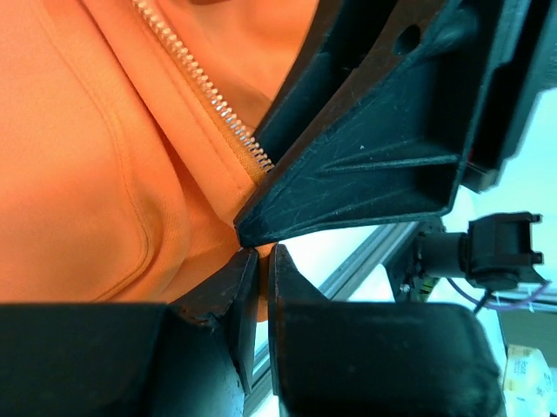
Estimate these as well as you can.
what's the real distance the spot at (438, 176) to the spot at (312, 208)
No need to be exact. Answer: 5 cm.
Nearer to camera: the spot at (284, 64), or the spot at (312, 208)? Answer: The spot at (312, 208).
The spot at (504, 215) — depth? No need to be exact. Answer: 40 cm.
